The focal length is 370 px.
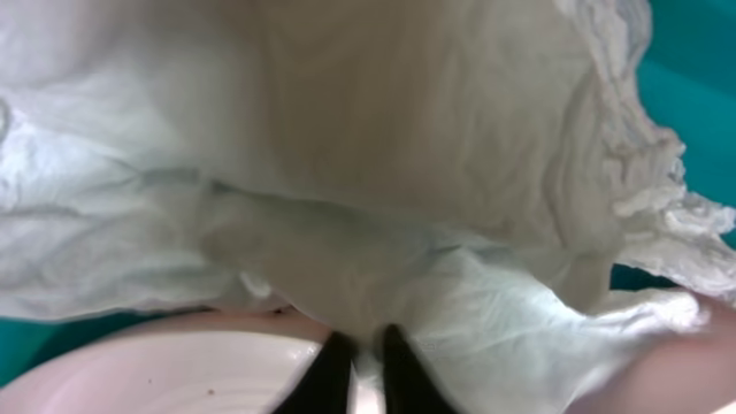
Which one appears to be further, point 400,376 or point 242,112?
point 242,112

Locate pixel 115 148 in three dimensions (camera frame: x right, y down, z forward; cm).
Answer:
(-6.2, -1.5, 9.1)

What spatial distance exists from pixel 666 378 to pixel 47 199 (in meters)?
0.190

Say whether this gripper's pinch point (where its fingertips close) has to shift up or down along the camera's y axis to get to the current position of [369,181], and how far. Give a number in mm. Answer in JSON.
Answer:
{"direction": "up", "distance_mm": 41}

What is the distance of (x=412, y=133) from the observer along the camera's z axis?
9.3cm

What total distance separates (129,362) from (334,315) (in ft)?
0.215

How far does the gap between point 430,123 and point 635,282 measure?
89 millimetres

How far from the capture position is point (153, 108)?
8.7 centimetres

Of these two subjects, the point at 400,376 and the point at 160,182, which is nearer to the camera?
the point at 400,376

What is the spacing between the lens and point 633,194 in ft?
0.323

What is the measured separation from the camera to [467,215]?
101mm

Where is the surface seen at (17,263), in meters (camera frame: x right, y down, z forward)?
(-0.090, 0.014, 0.095)

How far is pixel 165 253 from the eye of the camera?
0.098m

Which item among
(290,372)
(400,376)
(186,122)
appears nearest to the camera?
(400,376)

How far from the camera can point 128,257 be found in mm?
98

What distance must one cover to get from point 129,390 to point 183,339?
32 mm

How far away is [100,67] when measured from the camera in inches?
3.24

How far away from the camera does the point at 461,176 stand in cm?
9.7

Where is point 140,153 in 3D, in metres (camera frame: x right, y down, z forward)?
(-0.057, -0.014, 0.092)

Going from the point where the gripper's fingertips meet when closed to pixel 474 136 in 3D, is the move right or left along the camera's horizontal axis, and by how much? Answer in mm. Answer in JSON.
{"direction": "right", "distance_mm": 27}

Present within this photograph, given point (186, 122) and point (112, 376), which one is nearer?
point (186, 122)

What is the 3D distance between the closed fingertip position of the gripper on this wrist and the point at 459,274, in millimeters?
34

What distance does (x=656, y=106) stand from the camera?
0.346ft

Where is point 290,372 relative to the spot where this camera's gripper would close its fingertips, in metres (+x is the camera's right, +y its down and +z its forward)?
(-0.023, 0.016, 0.018)

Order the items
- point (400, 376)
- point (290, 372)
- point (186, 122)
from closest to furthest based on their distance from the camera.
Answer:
point (400, 376) < point (186, 122) < point (290, 372)

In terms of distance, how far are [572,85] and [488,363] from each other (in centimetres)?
8.5
